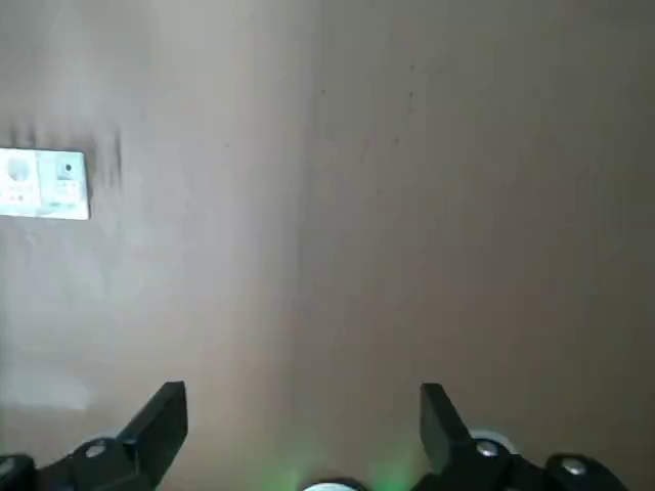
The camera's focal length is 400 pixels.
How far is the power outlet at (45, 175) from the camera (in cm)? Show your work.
Physical size ~ 10.3 cm
Opposite edges: (45, 149), (45, 218)
Apparent size = 218 - 149 = 69 px
Depth = focal length * physical size / apparent size = 400 * 10.3 / 69 = 59.7 cm
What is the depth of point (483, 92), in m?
0.53
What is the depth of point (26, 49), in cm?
55.2
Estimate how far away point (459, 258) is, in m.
0.58
